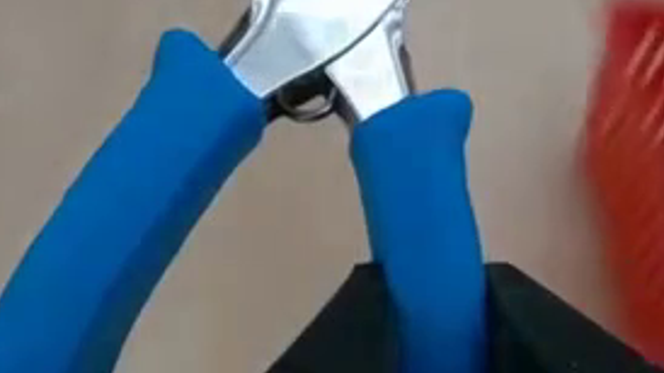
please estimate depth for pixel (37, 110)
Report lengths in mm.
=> 266 mm.
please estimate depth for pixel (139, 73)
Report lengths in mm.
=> 282 mm.
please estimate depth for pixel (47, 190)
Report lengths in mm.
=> 246 mm.
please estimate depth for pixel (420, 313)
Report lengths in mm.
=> 92 mm.
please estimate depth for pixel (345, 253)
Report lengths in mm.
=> 242 mm.
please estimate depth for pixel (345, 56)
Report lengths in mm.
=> 103 mm.
